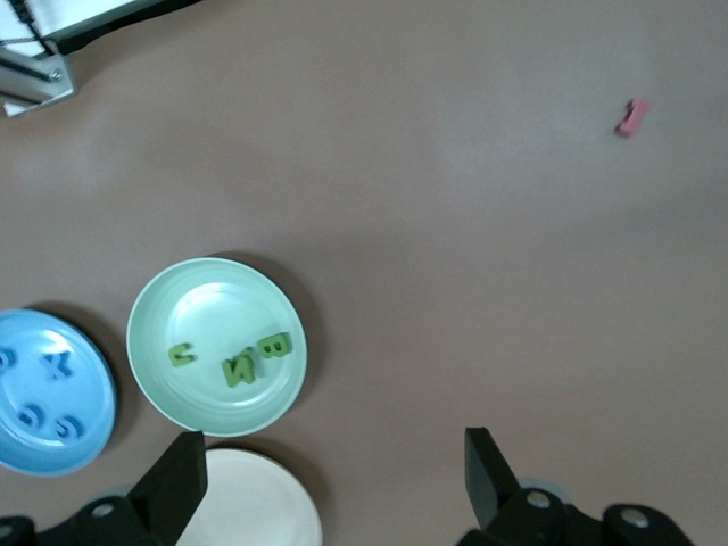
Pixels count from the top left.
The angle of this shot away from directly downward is 10 degrees.
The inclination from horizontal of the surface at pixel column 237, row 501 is 4 degrees.
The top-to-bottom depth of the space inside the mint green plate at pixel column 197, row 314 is 2.2 cm.
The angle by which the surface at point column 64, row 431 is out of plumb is 85 degrees.
